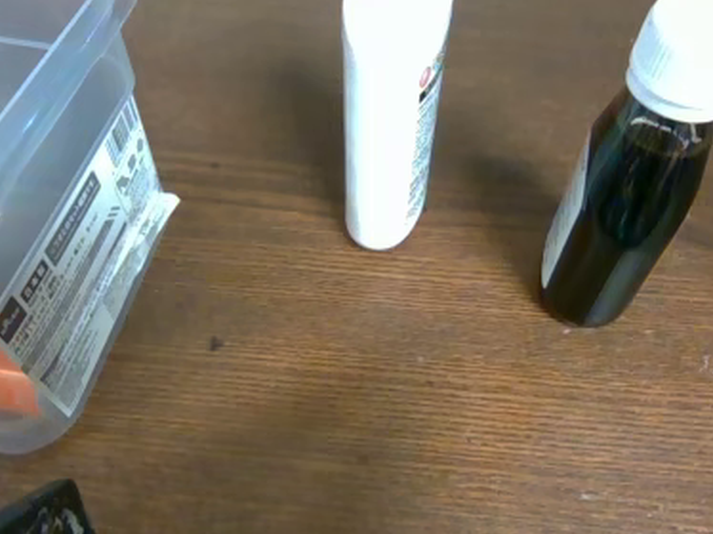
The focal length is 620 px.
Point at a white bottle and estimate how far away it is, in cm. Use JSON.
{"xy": [391, 187], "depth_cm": 21.9}
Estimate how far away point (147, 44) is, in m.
0.322
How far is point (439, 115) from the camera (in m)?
0.296
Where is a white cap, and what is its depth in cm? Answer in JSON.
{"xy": [704, 41], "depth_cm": 14.9}
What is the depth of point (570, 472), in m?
0.201
